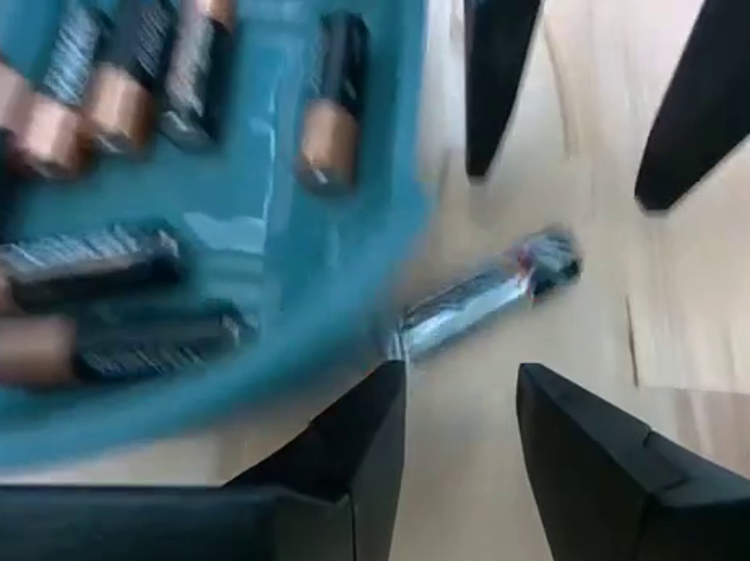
> What's the approach distance from the fingertips to the teal bin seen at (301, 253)?
about 2.8 centimetres
> In end-effector terms, how much left/right and up/down until the tool tip points at the teal bin?
left by 3.9 centimetres, up by 2.1 centimetres
